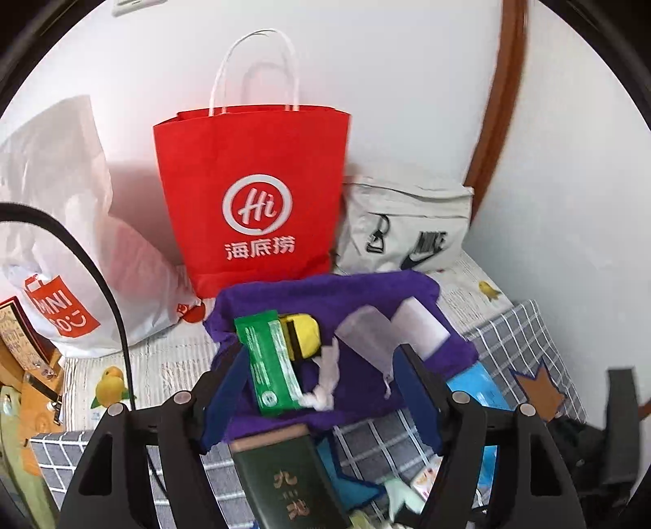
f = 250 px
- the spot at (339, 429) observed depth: 26.2 cm
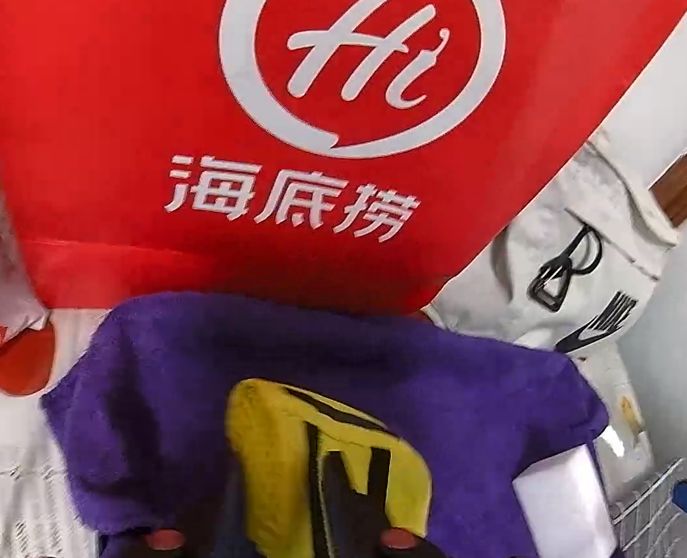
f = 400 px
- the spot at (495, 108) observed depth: 12.9 cm
